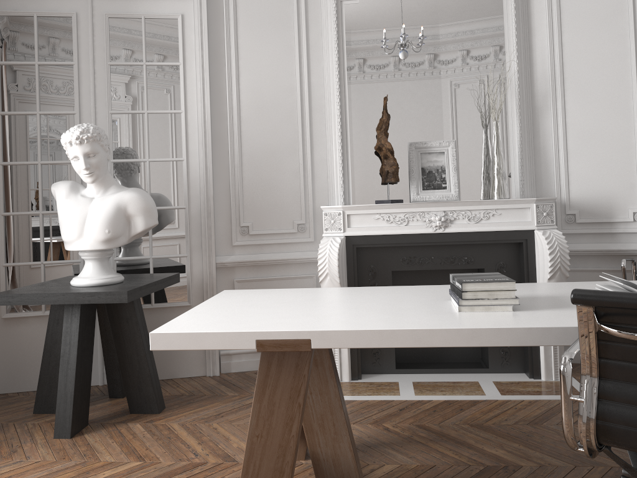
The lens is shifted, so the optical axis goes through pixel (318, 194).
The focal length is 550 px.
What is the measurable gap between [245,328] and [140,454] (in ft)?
4.17

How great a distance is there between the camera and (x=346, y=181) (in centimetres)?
397

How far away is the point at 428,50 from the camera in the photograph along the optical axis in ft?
12.9

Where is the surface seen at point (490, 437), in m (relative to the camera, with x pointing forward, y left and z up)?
(2.64, -0.83, -1.17)

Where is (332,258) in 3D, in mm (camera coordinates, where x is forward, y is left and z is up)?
(3496, -89, -408)

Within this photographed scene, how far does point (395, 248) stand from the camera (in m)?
3.68

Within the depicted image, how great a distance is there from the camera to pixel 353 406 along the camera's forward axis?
3129 millimetres

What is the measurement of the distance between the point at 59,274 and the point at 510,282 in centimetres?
297

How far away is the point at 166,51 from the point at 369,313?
2629 mm

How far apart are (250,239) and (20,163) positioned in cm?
160

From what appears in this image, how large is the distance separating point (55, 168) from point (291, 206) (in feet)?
5.32

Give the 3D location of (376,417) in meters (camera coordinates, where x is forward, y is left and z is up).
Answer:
(2.95, -0.31, -1.20)

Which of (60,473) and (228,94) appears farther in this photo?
(228,94)

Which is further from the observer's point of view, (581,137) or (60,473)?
(581,137)

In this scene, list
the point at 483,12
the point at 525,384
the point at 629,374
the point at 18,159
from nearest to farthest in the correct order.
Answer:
the point at 629,374
the point at 525,384
the point at 18,159
the point at 483,12

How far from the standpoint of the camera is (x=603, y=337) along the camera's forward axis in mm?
1342

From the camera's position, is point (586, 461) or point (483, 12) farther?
point (483, 12)

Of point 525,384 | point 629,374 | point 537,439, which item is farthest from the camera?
point 525,384

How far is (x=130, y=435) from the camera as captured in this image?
9.32ft

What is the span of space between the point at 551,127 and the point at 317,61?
173 centimetres

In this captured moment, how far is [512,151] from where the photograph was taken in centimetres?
386

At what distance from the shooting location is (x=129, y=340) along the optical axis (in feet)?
10.3

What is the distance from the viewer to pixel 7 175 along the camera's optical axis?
11.9 ft
